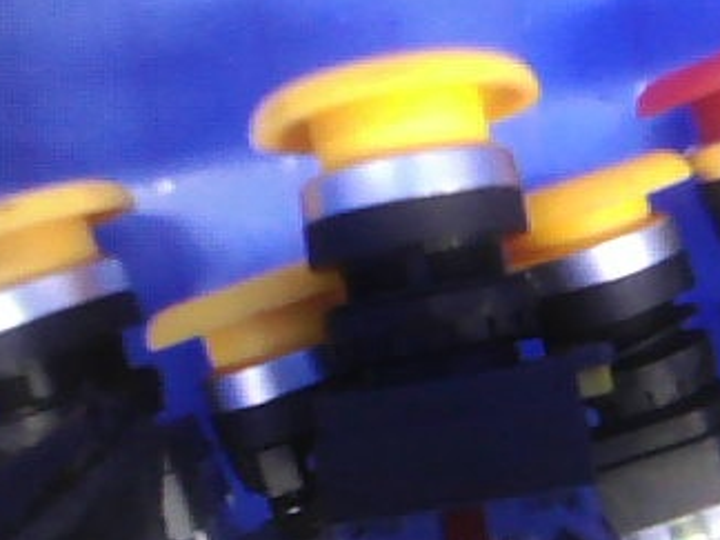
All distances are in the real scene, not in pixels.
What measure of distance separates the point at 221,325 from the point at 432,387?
38mm

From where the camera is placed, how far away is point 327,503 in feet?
0.403

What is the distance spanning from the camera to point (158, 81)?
182mm

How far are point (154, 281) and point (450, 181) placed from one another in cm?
7.5

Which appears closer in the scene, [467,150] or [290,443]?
[467,150]

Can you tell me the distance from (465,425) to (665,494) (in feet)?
0.130

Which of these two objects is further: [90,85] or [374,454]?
[90,85]

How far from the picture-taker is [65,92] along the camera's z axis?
0.601 ft

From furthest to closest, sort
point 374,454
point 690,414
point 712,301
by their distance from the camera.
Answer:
point 712,301, point 690,414, point 374,454

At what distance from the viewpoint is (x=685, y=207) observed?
0.574 ft

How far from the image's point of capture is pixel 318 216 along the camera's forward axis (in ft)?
0.430

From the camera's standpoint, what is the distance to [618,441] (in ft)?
0.477

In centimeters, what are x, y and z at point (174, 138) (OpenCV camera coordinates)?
(-3.0, -2.2, 18.2)

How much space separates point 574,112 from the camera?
0.180m

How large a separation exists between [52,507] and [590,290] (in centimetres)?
7.8

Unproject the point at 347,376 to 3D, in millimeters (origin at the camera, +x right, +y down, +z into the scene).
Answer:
(-1, 13, 132)

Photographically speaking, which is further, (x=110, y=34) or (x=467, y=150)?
(x=110, y=34)

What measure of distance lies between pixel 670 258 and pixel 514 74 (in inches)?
1.57

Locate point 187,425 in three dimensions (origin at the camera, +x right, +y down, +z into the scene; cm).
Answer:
(-2.4, 2.2, 15.8)

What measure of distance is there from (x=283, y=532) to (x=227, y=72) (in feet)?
0.247

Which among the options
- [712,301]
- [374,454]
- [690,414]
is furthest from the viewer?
[712,301]

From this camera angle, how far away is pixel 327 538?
123mm

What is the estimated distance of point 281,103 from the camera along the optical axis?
0.132 metres
